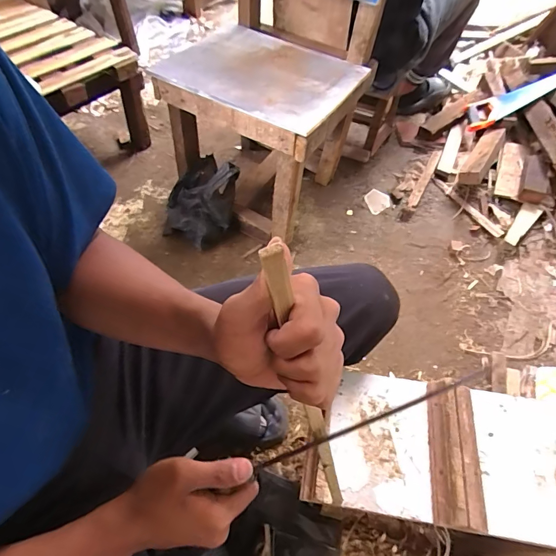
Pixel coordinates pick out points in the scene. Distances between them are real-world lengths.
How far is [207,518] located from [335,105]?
799 mm

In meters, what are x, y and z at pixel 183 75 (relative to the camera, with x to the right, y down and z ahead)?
(-0.209, -0.450, 0.861)

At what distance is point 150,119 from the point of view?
1.463m

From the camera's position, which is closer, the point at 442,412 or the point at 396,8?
the point at 442,412

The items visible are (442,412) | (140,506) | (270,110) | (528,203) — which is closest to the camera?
(140,506)

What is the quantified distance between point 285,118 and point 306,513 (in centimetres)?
74.7

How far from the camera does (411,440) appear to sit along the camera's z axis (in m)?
0.518

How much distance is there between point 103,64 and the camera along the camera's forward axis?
3.577 feet

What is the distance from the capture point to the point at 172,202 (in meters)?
1.128

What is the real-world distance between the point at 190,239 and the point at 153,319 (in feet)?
2.483

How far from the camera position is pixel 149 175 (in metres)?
1.287

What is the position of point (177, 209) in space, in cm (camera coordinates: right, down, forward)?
(-27.9, -19.0, 107.9)

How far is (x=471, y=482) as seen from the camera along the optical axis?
46.1 cm

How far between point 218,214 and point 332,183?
1.371 feet

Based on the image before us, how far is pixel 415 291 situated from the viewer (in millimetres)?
1026

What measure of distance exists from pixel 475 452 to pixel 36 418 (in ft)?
1.635

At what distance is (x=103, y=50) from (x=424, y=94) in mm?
1123

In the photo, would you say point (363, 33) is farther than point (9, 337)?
Yes

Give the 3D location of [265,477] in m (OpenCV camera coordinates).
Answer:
(-0.022, 0.353, 0.687)

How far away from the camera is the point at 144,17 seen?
5.609ft

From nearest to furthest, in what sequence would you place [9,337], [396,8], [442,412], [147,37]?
[9,337], [442,412], [396,8], [147,37]

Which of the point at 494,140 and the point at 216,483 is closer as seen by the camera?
the point at 216,483

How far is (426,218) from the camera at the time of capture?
1.205m
